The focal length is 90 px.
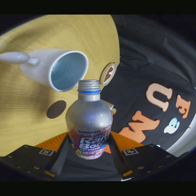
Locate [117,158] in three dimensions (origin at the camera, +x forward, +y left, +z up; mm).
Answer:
(75, -26, -78)

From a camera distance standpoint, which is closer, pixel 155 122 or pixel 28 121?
pixel 28 121

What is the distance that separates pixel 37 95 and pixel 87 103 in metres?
0.174

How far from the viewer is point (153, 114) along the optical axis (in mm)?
705

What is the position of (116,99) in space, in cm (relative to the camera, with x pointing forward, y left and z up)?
(79.4, -17.5, -1.8)

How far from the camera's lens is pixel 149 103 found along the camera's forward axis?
730 mm

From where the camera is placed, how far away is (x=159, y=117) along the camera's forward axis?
0.694 m

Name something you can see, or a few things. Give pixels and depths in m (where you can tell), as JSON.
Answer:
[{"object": "white cup", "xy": [54, 69]}, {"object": "uncapped aluminium juice bottle", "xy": [89, 120], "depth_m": 0.097}]

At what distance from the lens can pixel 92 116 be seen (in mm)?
98

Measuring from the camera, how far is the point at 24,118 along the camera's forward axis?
17.4cm

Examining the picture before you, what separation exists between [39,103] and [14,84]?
4.43 inches

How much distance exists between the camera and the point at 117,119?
766 mm

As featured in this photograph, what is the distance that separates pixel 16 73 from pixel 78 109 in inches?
6.02

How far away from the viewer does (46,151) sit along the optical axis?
63 mm

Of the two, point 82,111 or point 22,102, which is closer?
point 82,111

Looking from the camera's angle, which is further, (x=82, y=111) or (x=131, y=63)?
(x=131, y=63)

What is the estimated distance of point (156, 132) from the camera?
67.4 cm

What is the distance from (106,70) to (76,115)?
479 millimetres
